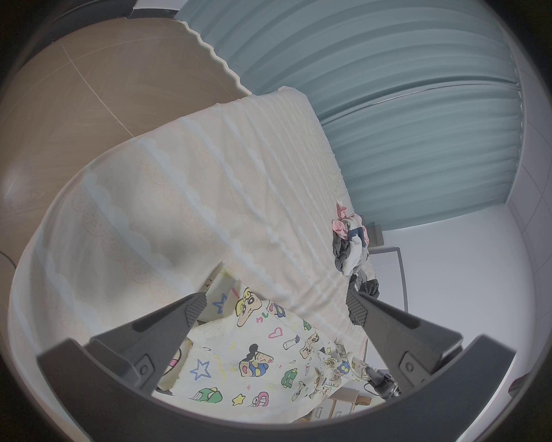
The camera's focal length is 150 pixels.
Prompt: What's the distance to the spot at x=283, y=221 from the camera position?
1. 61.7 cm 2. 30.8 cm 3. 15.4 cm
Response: 2. 30.8 cm

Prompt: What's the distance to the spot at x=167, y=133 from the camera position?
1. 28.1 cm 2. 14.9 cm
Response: 2. 14.9 cm

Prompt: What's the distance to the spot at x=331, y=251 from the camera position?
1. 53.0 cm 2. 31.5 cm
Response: 1. 53.0 cm

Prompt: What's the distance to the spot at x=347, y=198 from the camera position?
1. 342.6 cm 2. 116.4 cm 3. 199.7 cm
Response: 2. 116.4 cm

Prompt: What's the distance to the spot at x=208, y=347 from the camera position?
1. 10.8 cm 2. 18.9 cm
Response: 1. 10.8 cm

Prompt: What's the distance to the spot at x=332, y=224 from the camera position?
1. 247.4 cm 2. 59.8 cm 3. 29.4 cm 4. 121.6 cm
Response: 2. 59.8 cm

